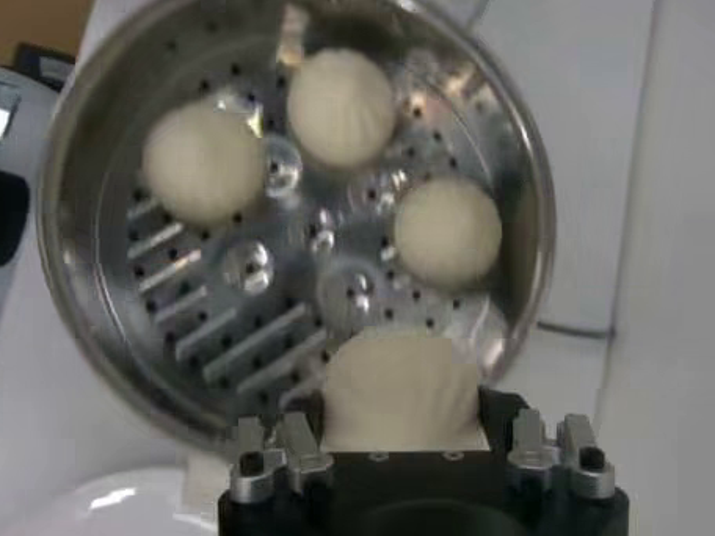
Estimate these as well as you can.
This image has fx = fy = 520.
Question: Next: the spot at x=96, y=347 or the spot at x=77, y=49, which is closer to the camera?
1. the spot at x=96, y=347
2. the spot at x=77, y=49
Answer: 1

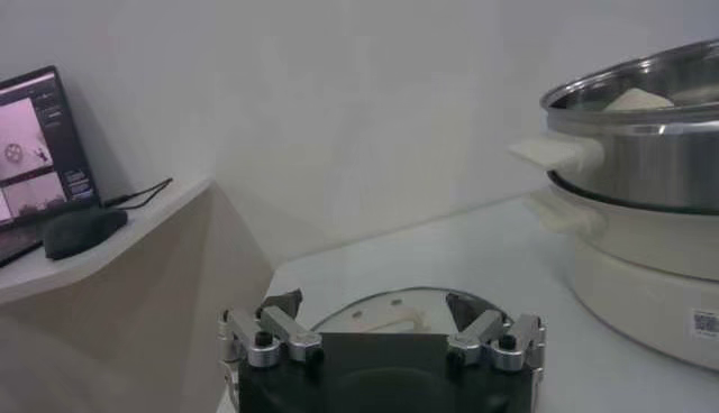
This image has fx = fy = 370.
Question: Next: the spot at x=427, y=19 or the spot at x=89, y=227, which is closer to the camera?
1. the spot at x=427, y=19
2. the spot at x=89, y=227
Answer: 2

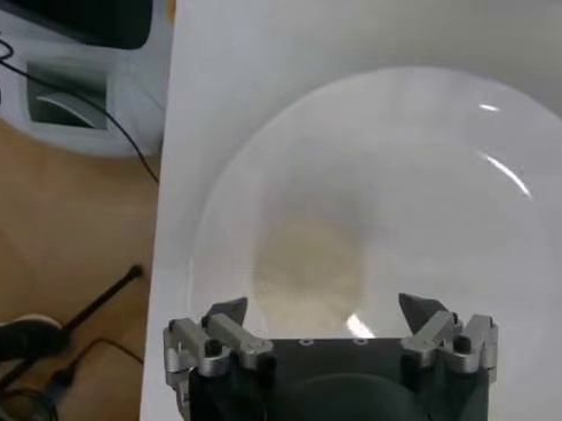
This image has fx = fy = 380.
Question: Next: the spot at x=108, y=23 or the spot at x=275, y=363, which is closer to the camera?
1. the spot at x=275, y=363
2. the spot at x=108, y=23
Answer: 1

